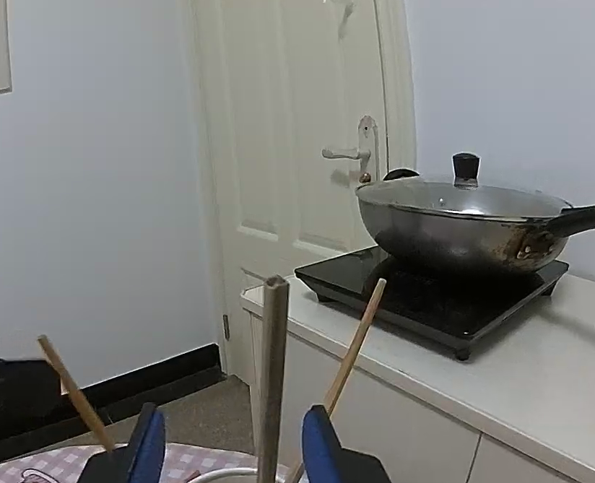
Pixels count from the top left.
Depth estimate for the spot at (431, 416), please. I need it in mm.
399 mm

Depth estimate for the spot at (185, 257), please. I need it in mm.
1728 mm

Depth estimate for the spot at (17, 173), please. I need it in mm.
1285 mm

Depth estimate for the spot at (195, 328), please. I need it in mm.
1805 mm

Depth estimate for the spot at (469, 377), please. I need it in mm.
414 mm

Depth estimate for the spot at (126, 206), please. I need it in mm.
1549 mm

